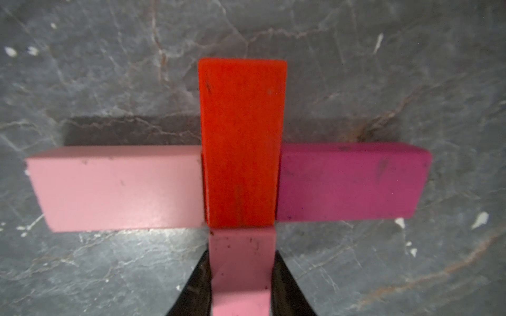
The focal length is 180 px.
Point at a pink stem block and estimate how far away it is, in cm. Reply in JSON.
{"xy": [242, 273], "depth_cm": 7.8}
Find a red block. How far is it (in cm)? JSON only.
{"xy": [242, 142], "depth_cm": 6.1}
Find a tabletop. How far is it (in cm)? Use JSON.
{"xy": [82, 273], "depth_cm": 9.5}
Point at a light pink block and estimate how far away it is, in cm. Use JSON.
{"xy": [118, 188], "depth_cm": 6.5}
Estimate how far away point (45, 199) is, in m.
0.064
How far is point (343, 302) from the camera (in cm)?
11.3
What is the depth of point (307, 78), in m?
0.072
